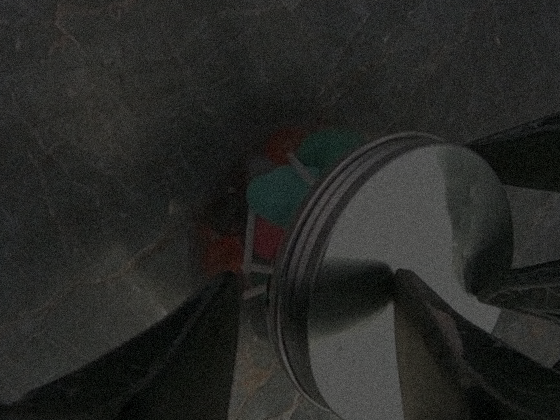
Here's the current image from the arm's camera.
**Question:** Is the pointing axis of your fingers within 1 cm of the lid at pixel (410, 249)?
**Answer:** no

